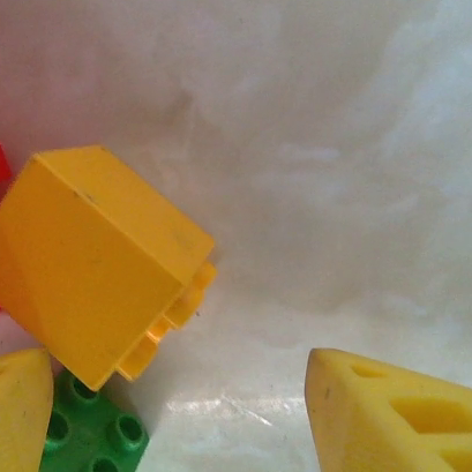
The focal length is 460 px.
Q: Is the tilted yellow block @ (90, 266) positioned within 0.017 metres of the gripper's forward line of sight?
A: No
Q: Moving the tilted yellow block @ (90, 266) toward the green brick @ (97, 431): up or down, as seen in the picture?
A: Down
Q: Judging by the photo, are the gripper fingertips left of the green brick @ (97, 431) or right of it?
A: Right
Q: If the gripper moves 0.02 metres forward, will its fingertips overshoot the green brick @ (97, 431)?
A: Yes
